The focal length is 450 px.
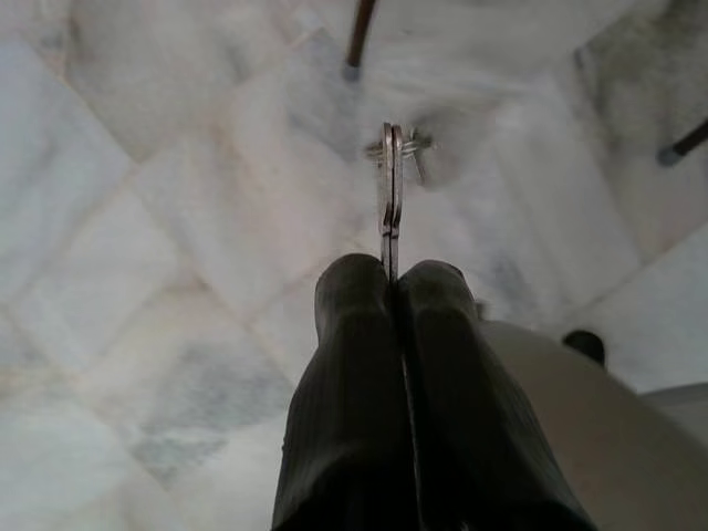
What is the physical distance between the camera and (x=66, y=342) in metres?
0.66

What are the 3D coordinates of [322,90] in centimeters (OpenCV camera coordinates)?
(-4.9, -25.2, 62.6)

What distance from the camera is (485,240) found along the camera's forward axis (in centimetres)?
62.8

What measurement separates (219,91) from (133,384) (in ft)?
1.46

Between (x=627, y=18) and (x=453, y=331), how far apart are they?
0.74 m

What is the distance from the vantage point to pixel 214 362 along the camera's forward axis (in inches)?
25.51

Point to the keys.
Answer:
(389, 178)

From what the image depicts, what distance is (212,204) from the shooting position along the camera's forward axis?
64.0 centimetres

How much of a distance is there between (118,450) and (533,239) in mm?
679

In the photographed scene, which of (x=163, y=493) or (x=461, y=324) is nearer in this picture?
(x=461, y=324)

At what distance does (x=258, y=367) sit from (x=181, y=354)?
114mm

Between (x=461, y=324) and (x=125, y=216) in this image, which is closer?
(x=461, y=324)

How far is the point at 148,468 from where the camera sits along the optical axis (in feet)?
2.17

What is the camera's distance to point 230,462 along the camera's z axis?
65.3 centimetres

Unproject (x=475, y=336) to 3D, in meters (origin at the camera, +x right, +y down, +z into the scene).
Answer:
(0.018, 0.010, 0.067)

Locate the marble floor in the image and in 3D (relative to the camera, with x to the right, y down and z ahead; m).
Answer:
(145, 278), at (-0.308, 0.013, 0.650)

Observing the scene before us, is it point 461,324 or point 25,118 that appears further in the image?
point 25,118

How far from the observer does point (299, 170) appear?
632 mm

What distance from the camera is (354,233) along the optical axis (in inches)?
24.86
